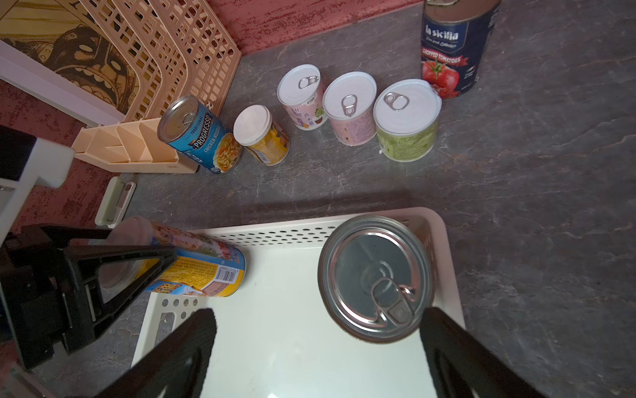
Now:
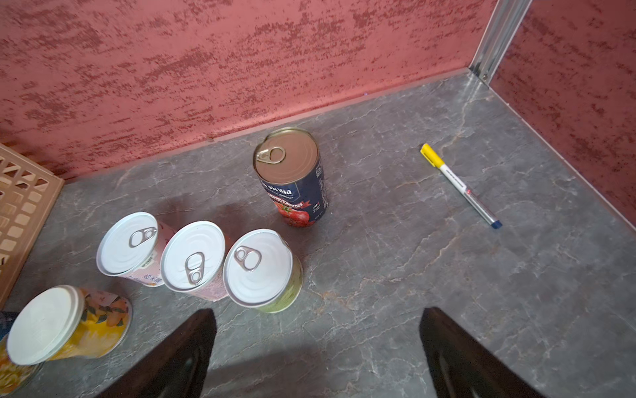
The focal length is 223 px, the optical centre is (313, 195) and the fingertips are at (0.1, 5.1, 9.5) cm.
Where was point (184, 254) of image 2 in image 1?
[341, 95]
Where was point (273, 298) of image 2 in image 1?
[415, 131]
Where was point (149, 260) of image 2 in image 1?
[312, 99]
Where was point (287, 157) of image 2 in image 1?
[461, 0]
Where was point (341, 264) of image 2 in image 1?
[480, 135]
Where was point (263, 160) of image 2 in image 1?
[434, 3]
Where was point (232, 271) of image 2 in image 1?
[381, 109]
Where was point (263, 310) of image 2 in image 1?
[392, 158]
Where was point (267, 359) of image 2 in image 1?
[391, 191]
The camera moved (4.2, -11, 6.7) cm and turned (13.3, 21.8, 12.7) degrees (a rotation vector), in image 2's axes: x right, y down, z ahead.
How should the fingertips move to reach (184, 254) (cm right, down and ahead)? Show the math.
In image 1: (341, 95)
Lens distortion: small, but non-square pixels can throw off triangulation
Depth by eye: about 25.4 cm
Right of the camera: about -14.7 cm
Down from the camera: about 6.3 cm
From the fingertips = (right, down, depth) - fingertips = (-14.7, 6.3, 25.4) - (0.1, 5.1, 9.5) = (-14.8, 1.2, 15.9) cm
Would the fingertips close on that exact spot? no
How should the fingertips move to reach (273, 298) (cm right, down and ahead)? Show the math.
In image 1: (415, 131)
Lens distortion: small, but non-square pixels can throw off triangulation
Depth by eye: about 21.8 cm
Right of the camera: about -4.0 cm
Down from the camera: about 9.4 cm
From the fingertips = (right, down, depth) - fingertips = (-4.0, 9.4, 21.8) - (0.1, 5.1, 9.5) = (-4.1, 4.3, 12.3) cm
Would the fingertips close on that exact spot? no
